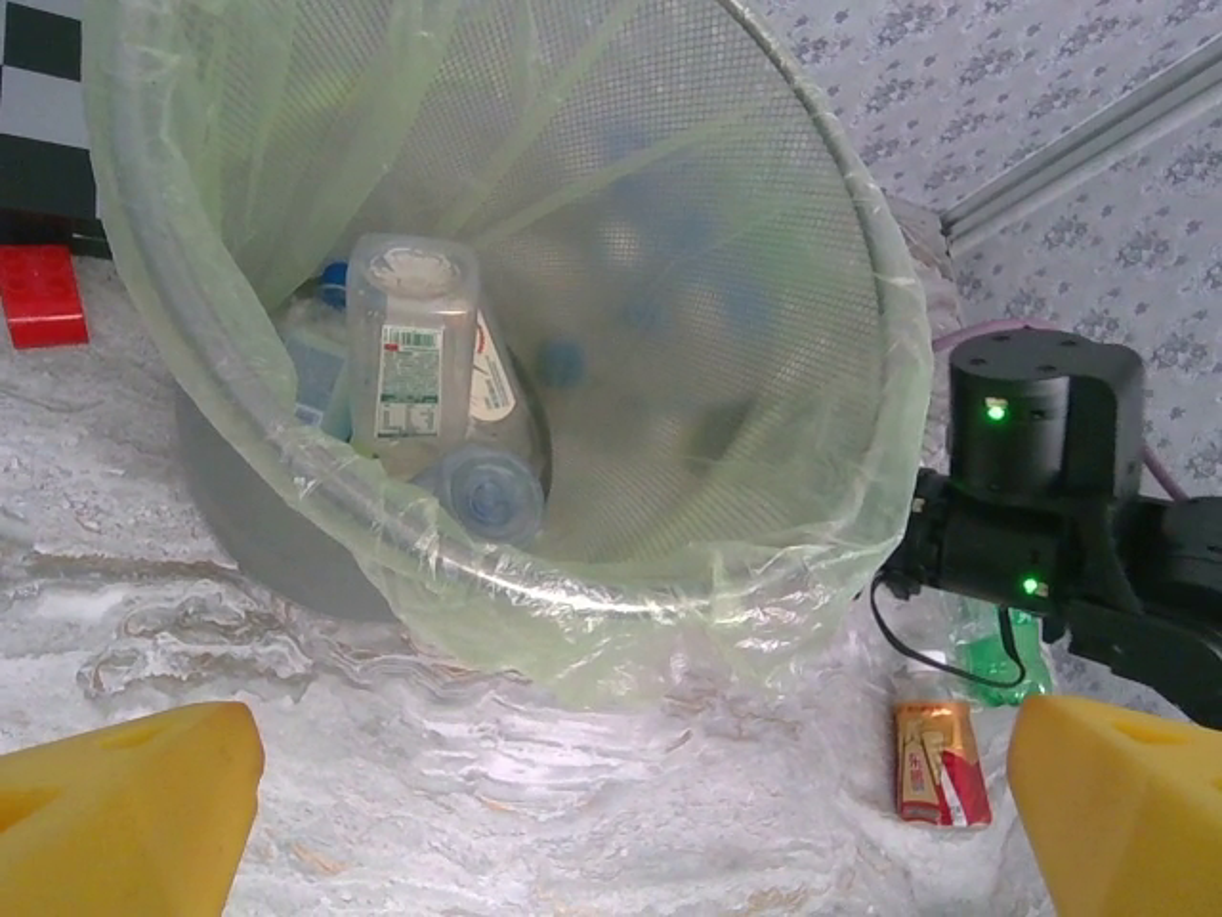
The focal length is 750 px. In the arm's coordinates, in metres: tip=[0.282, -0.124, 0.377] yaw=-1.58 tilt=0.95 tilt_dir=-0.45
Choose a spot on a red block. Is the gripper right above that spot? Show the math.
Red block: at (44, 314)
Going straight down, the gripper lands at: (266, 751)
Gap right in the picture ≈ -0.141 m
Gap up in the picture ≈ 0.204 m
Picture right, in the arm's axes = (cos(yaw), sin(yaw)) = (cos(-1.58), sin(-1.58)) = (-0.009, -1.000)
Picture up, in the arm's axes = (-sin(yaw), cos(yaw)) = (1.000, -0.009)
Move = gap right · picture right + gap up · picture up = -0.141 · (-0.009, -1.000) + 0.204 · (1.000, -0.009) = (0.205, 0.139) m
Target = tip + move = (0.282, -0.124) + (0.205, 0.139) = (0.487, 0.015) m
Length of the move = √(0.205² + 0.139²) = 0.248 m
Lined up (within 0.02 m)? 0.248 ≥ 0.02, so no
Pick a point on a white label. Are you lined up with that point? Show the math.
White label: at (409, 377)
Going straight down, the gripper lands at: (266, 751)
Gap right in the picture ≈ 0.021 m
Gap up in the picture ≈ 0.164 m
Picture right, in the arm's axes = (cos(yaw), sin(yaw)) = (cos(-1.58), sin(-1.58)) = (-0.009, -1.000)
Picture up, in the arm's axes = (-sin(yaw), cos(yaw)) = (1.000, -0.009)
Move = gap right · picture right + gap up · picture up = 0.021 · (-0.009, -1.000) + 0.164 · (1.000, -0.009) = (0.164, -0.022) m
Target = tip + move = (0.282, -0.124) + (0.164, -0.022) = (0.446, -0.146) m
Length of the move = √(0.164² + (-0.022)²) = 0.165 m
Lined up (within 0.02 m)? 0.165 ≥ 0.02, so no
